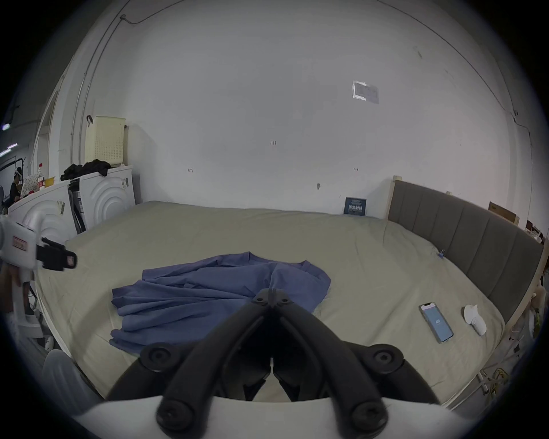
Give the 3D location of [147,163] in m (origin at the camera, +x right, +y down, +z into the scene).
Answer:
(-1.145, -0.505, 1.118)

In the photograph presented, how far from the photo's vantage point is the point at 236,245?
24.01 inches

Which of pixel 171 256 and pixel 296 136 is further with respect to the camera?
pixel 296 136

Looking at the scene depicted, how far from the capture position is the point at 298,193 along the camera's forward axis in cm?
113.8

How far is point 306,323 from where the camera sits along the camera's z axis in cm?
6.6

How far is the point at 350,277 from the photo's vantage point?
45.1cm

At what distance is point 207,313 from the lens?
0.300 meters

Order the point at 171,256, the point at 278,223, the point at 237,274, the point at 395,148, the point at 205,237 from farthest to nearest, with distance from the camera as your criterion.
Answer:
the point at 395,148, the point at 278,223, the point at 205,237, the point at 171,256, the point at 237,274

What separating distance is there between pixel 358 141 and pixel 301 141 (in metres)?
0.423

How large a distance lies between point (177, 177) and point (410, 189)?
5.580 ft

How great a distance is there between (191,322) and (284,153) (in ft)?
3.480

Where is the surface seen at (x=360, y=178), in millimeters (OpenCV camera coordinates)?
(631, -305, 1069)

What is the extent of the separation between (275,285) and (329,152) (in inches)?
38.95

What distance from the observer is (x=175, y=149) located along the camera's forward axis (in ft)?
3.521

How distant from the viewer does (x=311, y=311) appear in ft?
1.072

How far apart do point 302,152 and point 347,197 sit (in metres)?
0.466

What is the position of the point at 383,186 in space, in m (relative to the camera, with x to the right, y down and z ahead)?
(0.848, -0.260, 1.069)

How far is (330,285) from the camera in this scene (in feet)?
1.373

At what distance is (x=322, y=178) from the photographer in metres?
1.093

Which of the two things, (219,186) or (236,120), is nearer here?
(236,120)

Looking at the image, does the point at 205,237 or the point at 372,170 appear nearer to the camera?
the point at 205,237

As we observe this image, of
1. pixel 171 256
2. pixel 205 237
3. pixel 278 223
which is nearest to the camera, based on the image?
pixel 171 256

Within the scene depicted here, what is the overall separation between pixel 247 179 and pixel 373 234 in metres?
0.884
